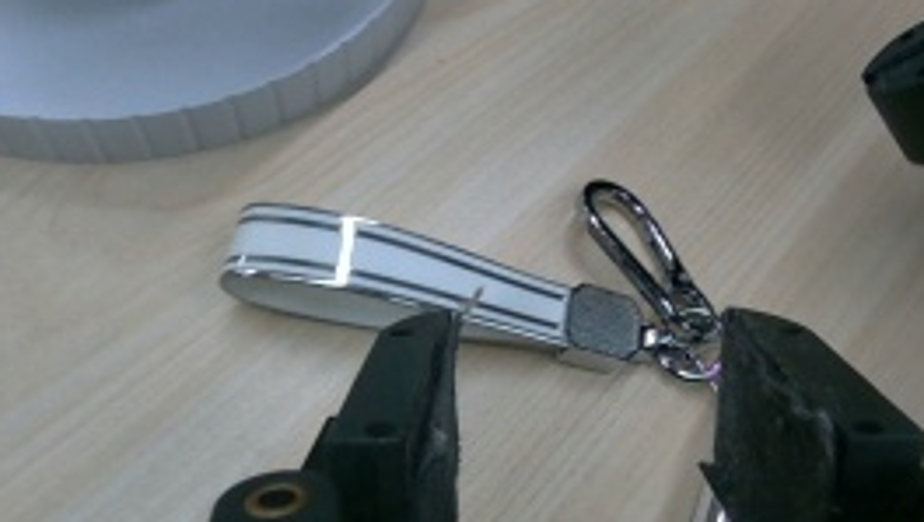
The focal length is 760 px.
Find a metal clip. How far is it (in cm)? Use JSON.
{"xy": [684, 334], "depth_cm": 17.4}
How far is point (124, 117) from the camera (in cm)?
16.2
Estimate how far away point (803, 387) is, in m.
0.08
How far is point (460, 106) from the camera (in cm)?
19.6
